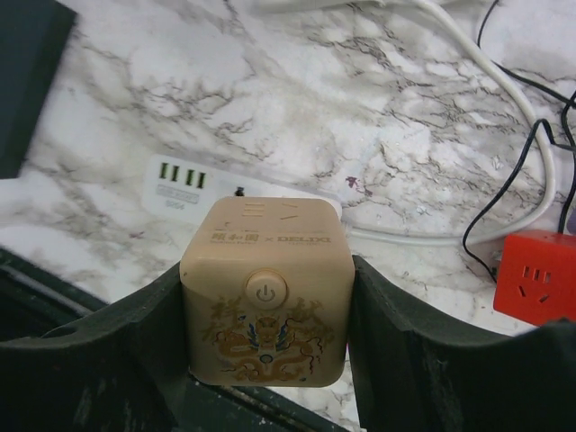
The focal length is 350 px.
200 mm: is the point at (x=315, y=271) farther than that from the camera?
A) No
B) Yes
A

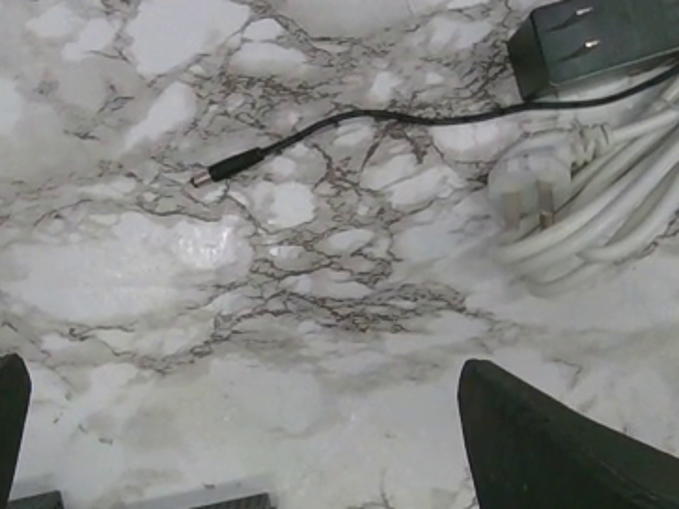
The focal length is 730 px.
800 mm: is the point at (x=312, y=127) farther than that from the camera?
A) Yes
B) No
B

